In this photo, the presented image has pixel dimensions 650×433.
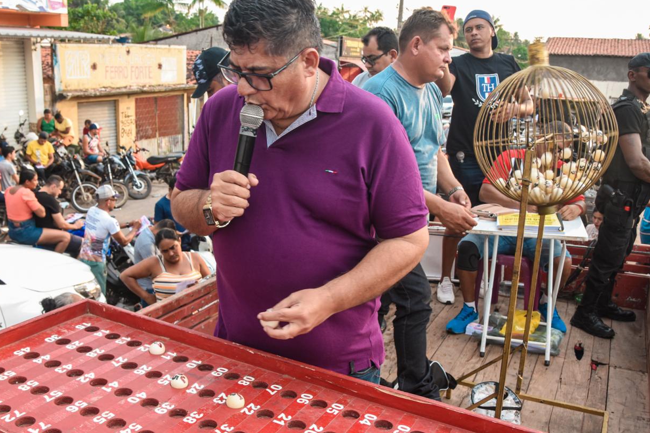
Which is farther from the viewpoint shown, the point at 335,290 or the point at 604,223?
the point at 604,223

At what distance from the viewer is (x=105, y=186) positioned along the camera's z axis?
27.6 feet

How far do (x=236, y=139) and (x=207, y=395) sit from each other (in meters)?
0.80

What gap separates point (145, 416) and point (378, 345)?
847mm

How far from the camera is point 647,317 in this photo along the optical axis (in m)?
5.10

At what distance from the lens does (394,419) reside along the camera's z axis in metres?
1.69

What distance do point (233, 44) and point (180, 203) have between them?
583 millimetres

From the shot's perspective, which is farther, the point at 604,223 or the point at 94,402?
the point at 604,223

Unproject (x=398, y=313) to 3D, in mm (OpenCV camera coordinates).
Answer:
(383, 508, 3334)

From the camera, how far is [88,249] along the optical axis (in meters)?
7.40

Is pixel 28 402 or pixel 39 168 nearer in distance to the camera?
pixel 28 402

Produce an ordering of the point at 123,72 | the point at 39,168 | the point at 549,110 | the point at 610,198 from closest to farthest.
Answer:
the point at 549,110 < the point at 610,198 < the point at 39,168 < the point at 123,72

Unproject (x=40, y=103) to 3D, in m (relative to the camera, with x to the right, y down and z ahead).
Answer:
(-7.85, -3.13, 17.16)

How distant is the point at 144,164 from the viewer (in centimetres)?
1565

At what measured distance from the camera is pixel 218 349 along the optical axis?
2028mm

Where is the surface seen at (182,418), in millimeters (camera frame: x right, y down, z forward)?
(-378, 534, 1642)

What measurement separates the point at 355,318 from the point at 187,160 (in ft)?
2.64

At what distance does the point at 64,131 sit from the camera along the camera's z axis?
1637 centimetres

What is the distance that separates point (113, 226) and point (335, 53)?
25899 millimetres

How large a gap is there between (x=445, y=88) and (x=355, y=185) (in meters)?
3.26

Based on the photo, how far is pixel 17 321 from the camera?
17.8ft

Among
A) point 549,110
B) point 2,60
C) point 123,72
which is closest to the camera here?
point 549,110

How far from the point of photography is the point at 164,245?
232 inches
